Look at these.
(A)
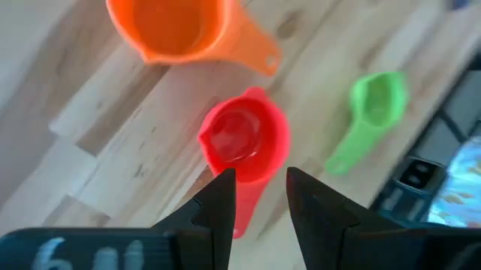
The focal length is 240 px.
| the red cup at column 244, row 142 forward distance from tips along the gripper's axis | 142 mm |
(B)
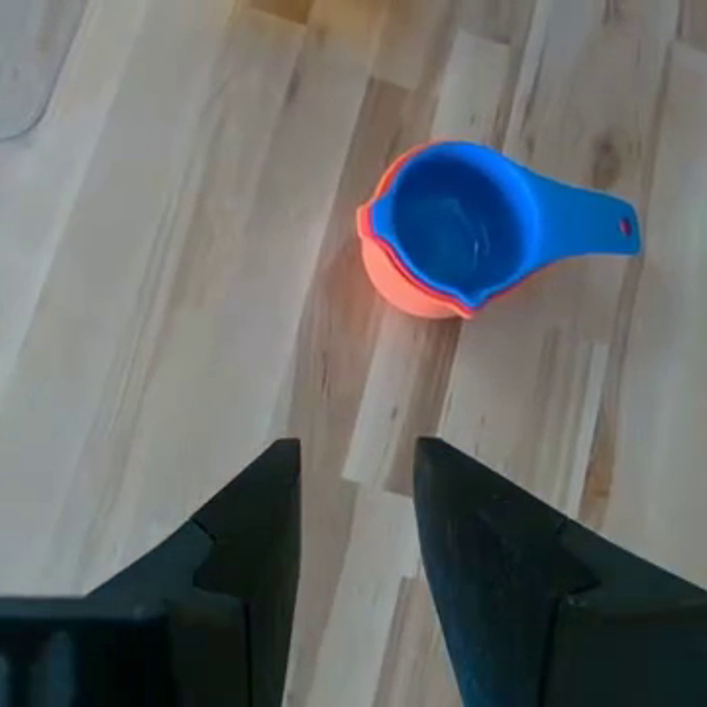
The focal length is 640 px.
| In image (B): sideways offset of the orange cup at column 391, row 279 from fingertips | 32 mm to the right |
